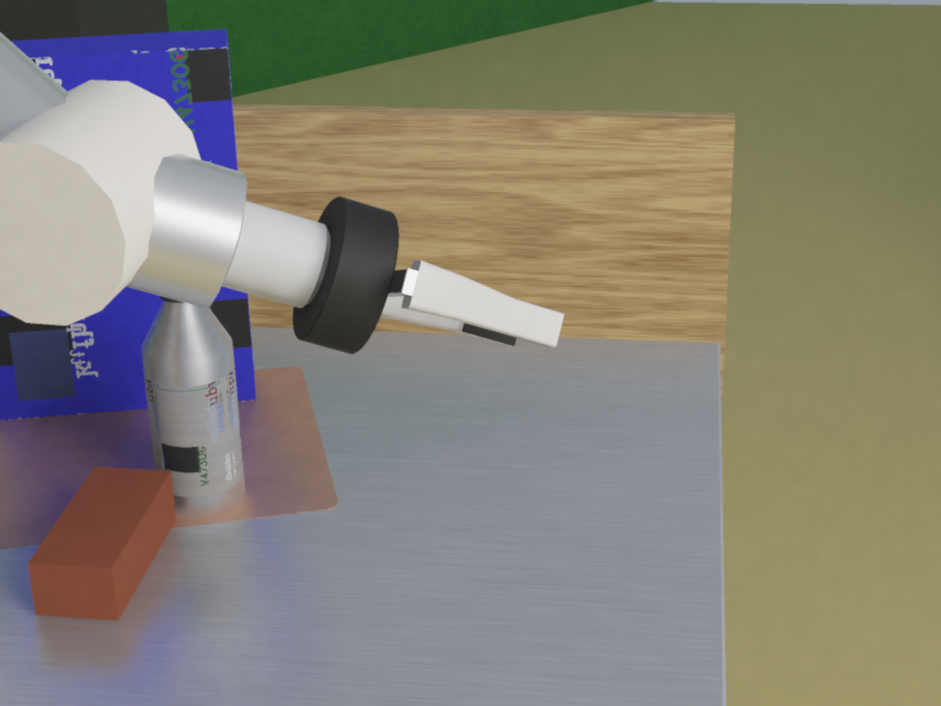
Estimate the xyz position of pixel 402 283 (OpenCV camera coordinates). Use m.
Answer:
(-0.031, -0.032, 0.803)

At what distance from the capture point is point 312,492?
1250 millimetres

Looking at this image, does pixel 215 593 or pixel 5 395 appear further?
pixel 5 395

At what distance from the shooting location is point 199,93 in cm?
127.1

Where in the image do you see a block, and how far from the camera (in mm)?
[103, 543], 1118 mm

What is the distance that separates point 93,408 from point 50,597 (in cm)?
28.3

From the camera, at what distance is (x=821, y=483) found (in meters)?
2.79

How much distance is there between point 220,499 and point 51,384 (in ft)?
0.69

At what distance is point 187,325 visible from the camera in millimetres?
1175

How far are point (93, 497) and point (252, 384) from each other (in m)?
0.23

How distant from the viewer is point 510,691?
1034 mm

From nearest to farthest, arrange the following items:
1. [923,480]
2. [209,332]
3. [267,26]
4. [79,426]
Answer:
[209,332] < [79,426] < [923,480] < [267,26]

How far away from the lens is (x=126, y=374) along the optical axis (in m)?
1.36

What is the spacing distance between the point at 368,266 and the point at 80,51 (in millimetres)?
534

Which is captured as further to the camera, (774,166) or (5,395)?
(774,166)

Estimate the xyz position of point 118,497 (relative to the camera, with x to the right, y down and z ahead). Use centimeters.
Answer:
(-23.6, 9.7, 117.0)

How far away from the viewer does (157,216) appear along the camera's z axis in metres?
0.79

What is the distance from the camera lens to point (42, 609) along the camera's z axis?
3.650ft
